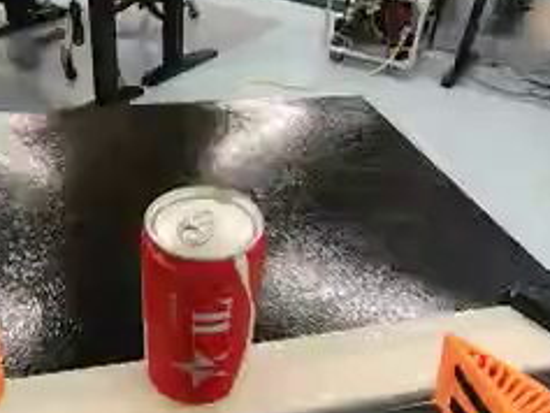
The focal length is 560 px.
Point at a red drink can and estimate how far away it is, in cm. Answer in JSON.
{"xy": [205, 300], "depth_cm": 24.5}
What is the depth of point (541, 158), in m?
2.326
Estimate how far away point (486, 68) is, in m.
3.212
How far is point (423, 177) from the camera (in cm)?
50.2
